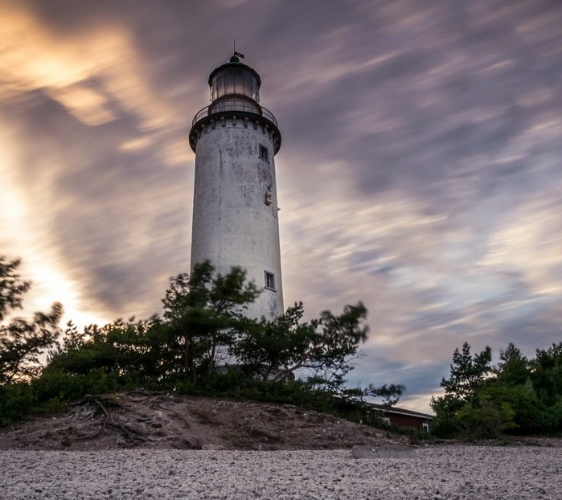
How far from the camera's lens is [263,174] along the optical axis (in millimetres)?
22392

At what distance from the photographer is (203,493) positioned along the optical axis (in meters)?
4.90

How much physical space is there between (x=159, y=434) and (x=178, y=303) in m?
5.46

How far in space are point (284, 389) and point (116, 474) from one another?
882 centimetres

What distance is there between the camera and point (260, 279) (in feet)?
66.8

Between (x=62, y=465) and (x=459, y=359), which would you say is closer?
(x=62, y=465)

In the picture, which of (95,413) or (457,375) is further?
(457,375)

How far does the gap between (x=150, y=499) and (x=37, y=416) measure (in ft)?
27.7

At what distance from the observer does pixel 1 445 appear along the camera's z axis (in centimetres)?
949

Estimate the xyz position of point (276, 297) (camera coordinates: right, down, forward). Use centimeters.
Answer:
(-17, 200, 2086)

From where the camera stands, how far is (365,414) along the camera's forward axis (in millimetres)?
15547

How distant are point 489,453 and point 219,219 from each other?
14.1m

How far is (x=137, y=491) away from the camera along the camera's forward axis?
4889mm

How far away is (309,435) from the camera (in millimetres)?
11633

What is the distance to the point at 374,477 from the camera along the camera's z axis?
19.8 ft

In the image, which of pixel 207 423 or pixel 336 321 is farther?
pixel 336 321

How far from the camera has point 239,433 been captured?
11.0 metres

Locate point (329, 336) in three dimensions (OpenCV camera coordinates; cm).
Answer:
(157, 282, 1601)

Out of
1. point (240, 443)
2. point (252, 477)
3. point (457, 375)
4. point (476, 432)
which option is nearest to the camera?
point (252, 477)

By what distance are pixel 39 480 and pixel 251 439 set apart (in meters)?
5.89

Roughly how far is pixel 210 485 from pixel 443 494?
2.49 meters

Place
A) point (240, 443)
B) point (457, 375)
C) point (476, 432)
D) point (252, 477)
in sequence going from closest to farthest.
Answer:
point (252, 477)
point (240, 443)
point (476, 432)
point (457, 375)

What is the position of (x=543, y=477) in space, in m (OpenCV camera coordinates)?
(3.53, 3.05, 6.48)
